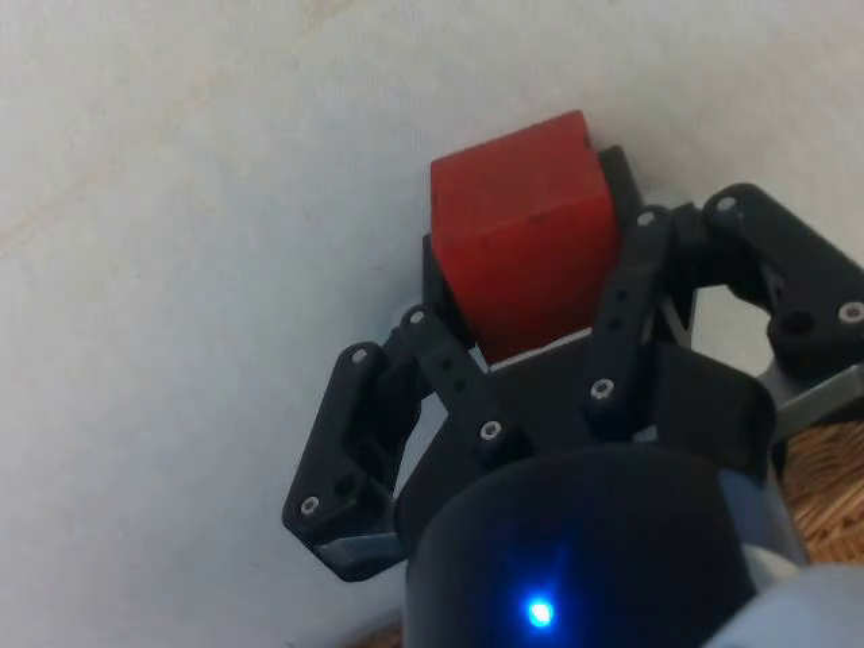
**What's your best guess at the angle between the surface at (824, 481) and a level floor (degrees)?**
10

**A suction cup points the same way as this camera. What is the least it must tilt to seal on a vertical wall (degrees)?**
52

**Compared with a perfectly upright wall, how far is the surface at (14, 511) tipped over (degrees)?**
90

